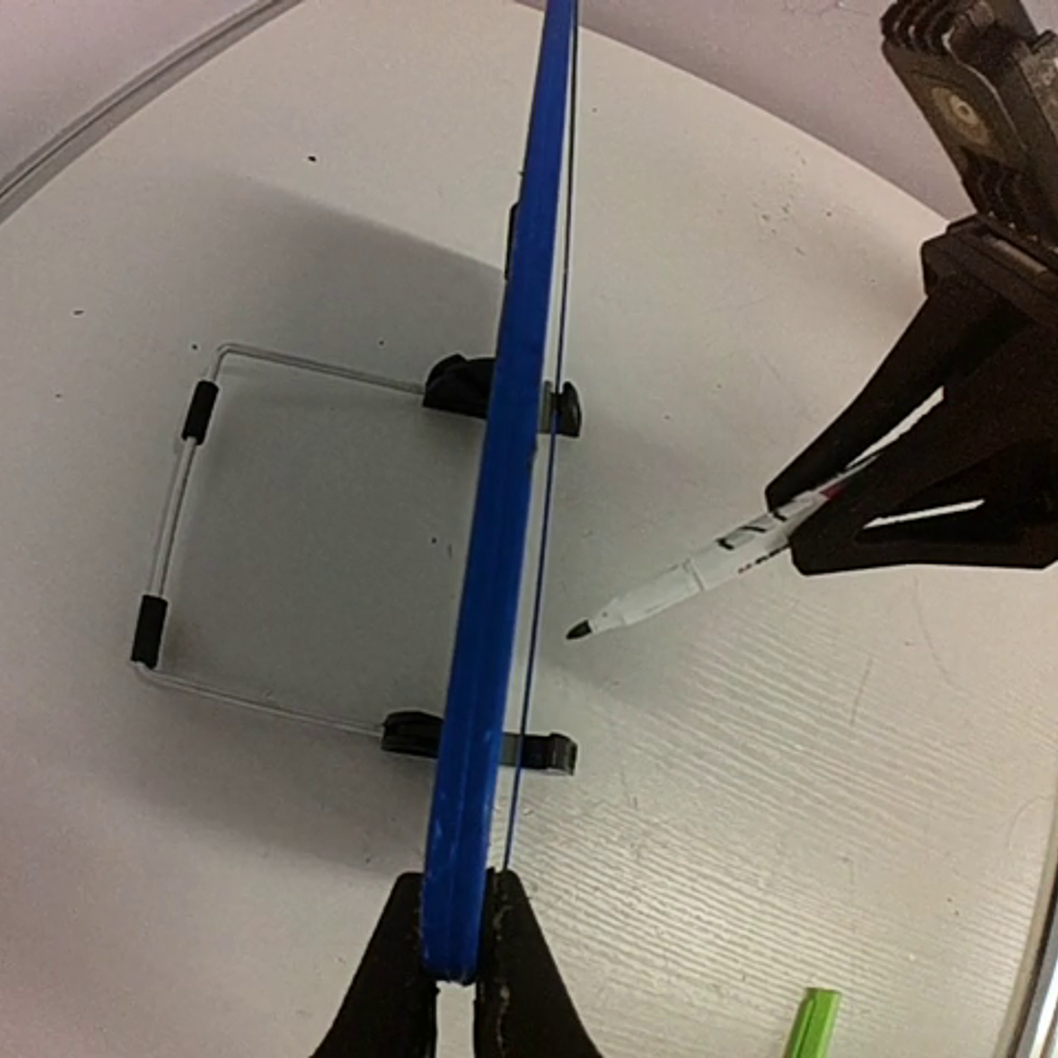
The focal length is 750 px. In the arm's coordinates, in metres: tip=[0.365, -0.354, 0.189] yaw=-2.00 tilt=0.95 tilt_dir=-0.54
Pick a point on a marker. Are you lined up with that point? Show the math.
Marker: pixel (759, 538)
Where the gripper would land, going straight down: (392, 889)
Gap right in the picture ~ 0.077 m
Gap up in the picture ~ 0.077 m
Picture right, in the arm's axes = (cos(yaw), sin(yaw)) = (cos(-2.00), sin(-2.00)) = (-0.416, -0.909)
Picture up, in the arm's axes = (-sin(yaw), cos(yaw)) = (0.909, -0.416)
Move = gap right * picture right + gap up * picture up = 0.077 * (-0.416, -0.909) + 0.077 * (0.909, -0.416) = (0.038, -0.102) m
Goal = tip + move = (0.365, -0.354) + (0.038, -0.102) = (0.403, -0.456) m
Distance to move = sqrt(0.038**2 + (-0.102)**2) = 0.109 m
Lined up (within 0.02 m)? 0.109 >= 0.02, so no
